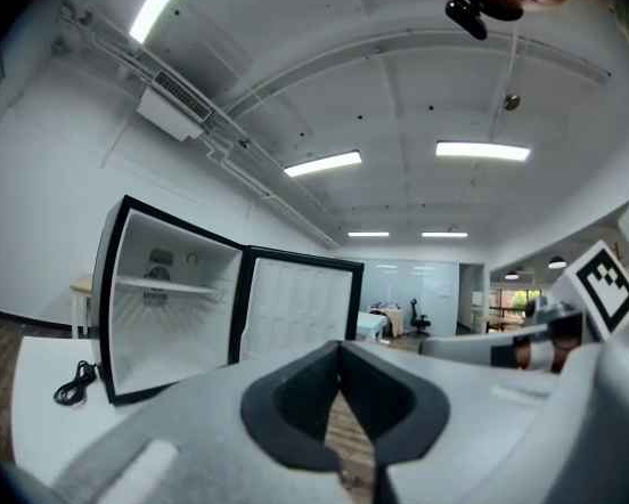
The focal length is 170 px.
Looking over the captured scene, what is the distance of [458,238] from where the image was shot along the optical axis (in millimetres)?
4515

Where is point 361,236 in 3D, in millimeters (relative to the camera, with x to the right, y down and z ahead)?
(1641, -545, 5823)

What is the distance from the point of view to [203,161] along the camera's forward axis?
2517mm

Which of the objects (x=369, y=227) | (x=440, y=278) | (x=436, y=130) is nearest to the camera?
(x=436, y=130)

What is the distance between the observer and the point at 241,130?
2085 millimetres

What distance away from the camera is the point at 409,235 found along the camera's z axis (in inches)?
205.06

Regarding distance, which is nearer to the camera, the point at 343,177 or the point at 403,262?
the point at 343,177

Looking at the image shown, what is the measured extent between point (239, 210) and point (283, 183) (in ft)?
3.907

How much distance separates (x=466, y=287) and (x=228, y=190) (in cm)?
683.9

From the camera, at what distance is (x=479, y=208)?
11.181ft

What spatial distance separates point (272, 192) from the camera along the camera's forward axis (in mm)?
3365

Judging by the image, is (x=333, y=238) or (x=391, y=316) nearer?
(x=391, y=316)

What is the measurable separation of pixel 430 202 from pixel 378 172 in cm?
176.7

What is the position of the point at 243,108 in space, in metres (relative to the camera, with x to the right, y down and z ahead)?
(-1.095, -2.118, 2.077)

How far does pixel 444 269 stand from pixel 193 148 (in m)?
6.723

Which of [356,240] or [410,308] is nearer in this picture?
[410,308]

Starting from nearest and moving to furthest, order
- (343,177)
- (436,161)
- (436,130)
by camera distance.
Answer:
1. (436,130)
2. (436,161)
3. (343,177)

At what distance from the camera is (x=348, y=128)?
8.058 feet

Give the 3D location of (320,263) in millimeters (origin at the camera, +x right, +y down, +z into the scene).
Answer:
(22, 42, 600)

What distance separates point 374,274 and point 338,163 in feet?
12.692

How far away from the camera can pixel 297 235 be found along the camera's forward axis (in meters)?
4.830

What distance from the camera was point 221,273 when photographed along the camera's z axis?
2.016ft

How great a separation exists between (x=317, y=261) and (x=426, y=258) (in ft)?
17.817
